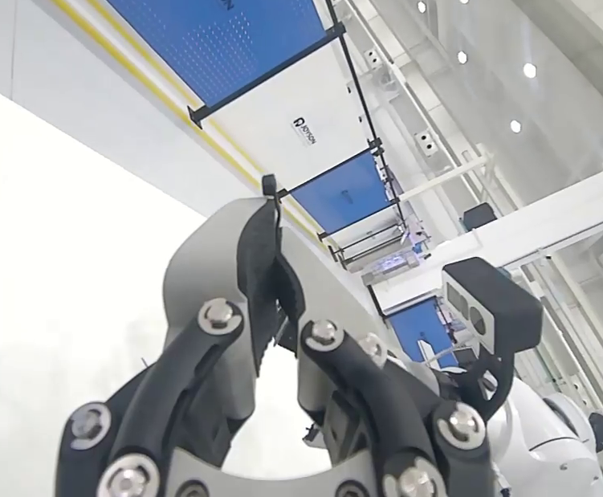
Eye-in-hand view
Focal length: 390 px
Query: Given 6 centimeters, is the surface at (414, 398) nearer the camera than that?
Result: No
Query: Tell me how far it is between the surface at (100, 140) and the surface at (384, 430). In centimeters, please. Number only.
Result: 166.5
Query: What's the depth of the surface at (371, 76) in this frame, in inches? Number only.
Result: 217.1
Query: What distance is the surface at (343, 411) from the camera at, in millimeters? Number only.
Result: 84
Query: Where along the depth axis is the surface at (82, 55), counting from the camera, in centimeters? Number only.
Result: 153.9
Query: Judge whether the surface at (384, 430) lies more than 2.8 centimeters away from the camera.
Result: Yes
